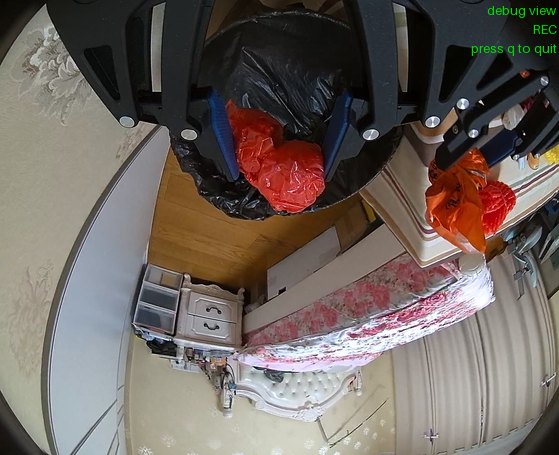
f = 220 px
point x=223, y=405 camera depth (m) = 1.39
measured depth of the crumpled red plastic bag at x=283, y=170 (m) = 0.10
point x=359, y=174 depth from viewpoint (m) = 0.28
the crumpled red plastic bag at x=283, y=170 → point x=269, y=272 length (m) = 1.48
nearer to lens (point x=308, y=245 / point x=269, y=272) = point x=308, y=245
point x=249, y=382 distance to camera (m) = 1.64
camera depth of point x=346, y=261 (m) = 0.98
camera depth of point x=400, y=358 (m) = 2.37
